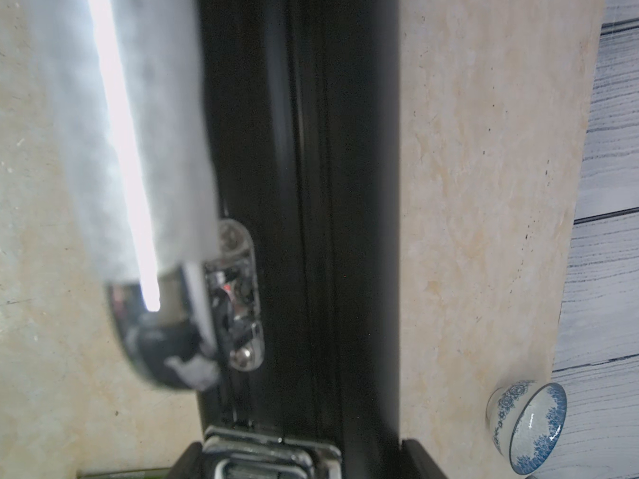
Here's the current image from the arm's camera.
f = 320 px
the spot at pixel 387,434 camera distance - 0.076 m.
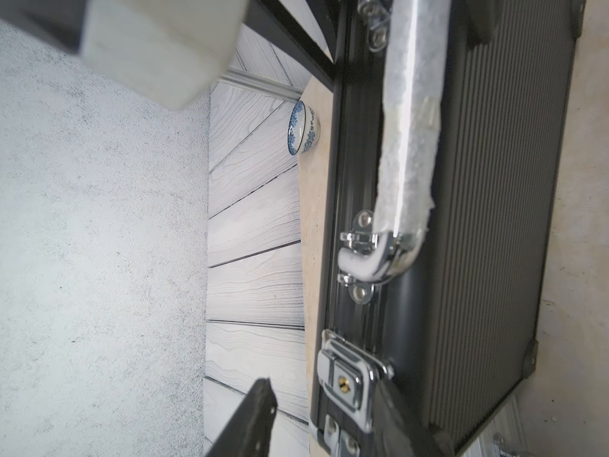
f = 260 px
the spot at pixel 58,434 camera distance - 0.465 m.
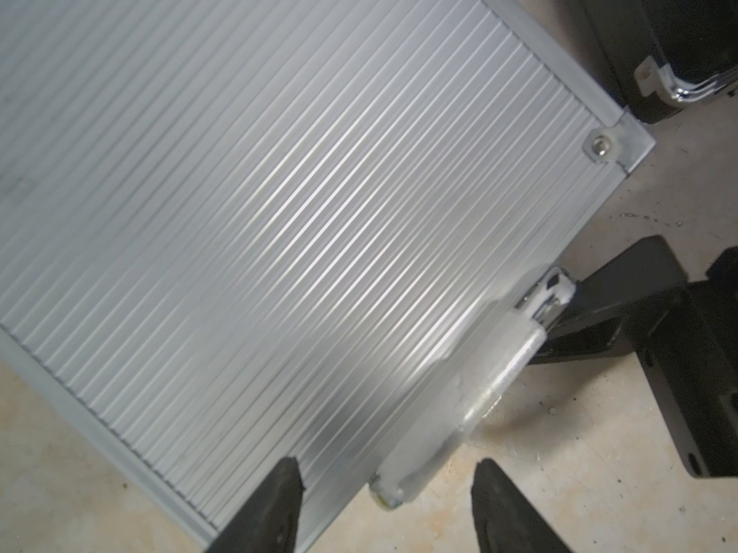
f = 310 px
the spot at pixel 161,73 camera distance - 0.108 m.
